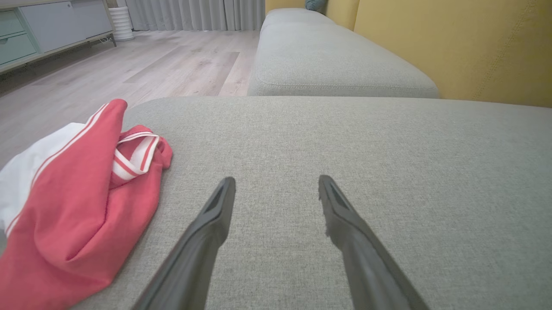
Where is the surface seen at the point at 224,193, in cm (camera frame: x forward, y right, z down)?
(9.1, -2.2, 1.2)

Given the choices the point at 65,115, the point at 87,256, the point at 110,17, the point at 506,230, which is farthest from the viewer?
the point at 110,17

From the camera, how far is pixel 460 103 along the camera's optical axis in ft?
1.268

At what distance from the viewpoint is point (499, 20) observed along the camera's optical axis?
0.460 m

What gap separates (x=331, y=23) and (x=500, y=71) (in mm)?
1185

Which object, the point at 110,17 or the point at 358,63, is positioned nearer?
the point at 358,63

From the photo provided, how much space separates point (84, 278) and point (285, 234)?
0.146m

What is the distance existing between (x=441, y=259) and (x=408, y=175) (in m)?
0.090

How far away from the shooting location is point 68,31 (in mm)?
1794

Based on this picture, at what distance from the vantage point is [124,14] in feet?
8.266

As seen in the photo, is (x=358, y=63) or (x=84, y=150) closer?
(x=84, y=150)

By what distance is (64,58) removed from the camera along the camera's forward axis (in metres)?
2.003

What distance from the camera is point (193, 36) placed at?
9.285 feet

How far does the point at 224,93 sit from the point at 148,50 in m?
1.576

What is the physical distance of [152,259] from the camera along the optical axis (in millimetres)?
162

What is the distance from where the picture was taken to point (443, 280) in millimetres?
150

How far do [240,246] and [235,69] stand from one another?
1787 millimetres

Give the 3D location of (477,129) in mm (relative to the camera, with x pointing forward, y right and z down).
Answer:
(298, 295, -51)

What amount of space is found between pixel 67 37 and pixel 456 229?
2.892m

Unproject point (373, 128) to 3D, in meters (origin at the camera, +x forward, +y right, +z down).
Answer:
(0.295, 0.136, -0.051)

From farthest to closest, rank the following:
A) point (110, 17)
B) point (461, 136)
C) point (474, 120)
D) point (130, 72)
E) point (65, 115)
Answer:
1. point (110, 17)
2. point (130, 72)
3. point (65, 115)
4. point (474, 120)
5. point (461, 136)

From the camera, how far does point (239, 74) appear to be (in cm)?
161.7

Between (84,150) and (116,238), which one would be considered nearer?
(116,238)
